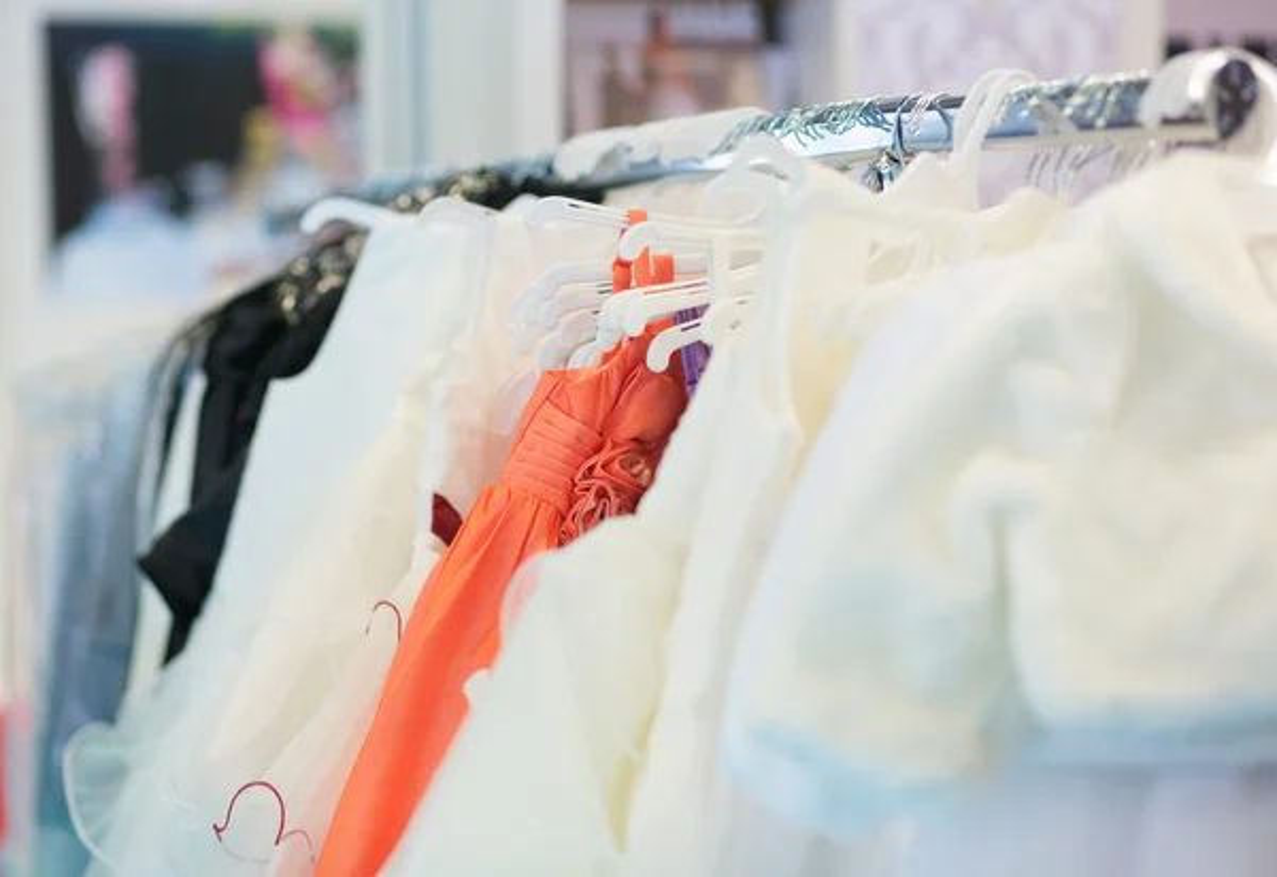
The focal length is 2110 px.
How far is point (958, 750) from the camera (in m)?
1.238
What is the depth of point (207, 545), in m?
2.222
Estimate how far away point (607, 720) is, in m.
1.444
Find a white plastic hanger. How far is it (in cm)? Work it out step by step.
Location: (601, 216)
Opposite edges: (528, 211), (745, 222)
Size in pixels = √((745 − 528)² + (222 − 211)²) = 217 px
Physical size ≈ 17.6 cm
Depth = focal length × physical size / size in pixels = 2110 × 17.6 / 217 = 171.1 cm
